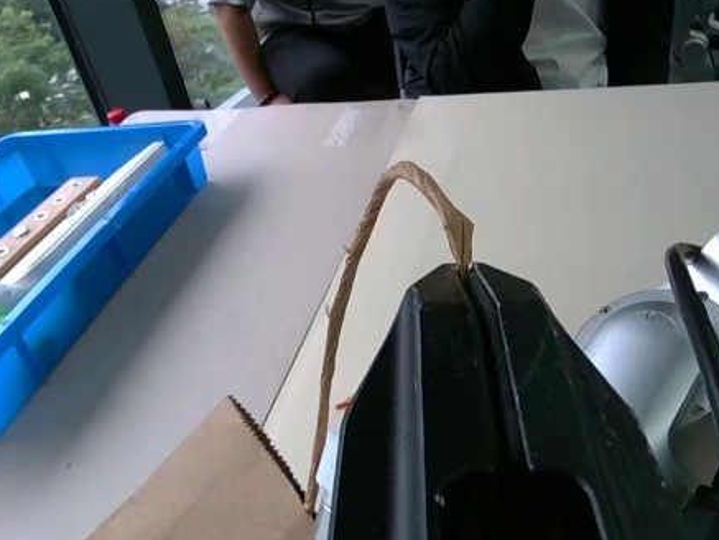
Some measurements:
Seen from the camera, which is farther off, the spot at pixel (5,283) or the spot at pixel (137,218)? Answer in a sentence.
That would be the spot at pixel (137,218).

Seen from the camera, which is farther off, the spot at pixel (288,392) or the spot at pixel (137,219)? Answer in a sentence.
That would be the spot at pixel (137,219).

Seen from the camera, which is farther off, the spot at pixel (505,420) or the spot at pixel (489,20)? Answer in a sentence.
That would be the spot at pixel (489,20).

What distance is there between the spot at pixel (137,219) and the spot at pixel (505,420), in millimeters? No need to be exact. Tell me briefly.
Estimated: 529 millimeters.

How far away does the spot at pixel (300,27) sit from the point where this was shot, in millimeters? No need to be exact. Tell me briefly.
1276 millimeters from the camera.

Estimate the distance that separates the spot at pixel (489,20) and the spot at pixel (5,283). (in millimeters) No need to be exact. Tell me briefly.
approx 646 millimeters

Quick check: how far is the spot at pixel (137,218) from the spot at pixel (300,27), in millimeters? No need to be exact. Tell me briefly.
Somewhere around 846 millimeters.

